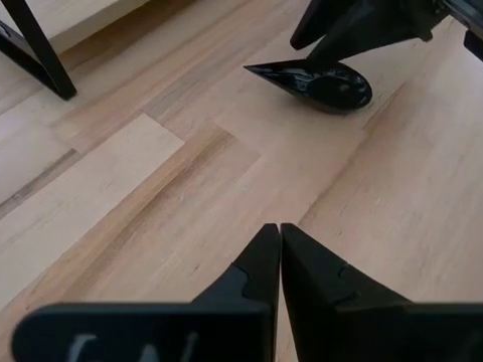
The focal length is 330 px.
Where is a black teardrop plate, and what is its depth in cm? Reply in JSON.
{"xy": [330, 86], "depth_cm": 23.4}
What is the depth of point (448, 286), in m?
0.19
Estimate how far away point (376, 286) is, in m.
0.06
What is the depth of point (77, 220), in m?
0.19
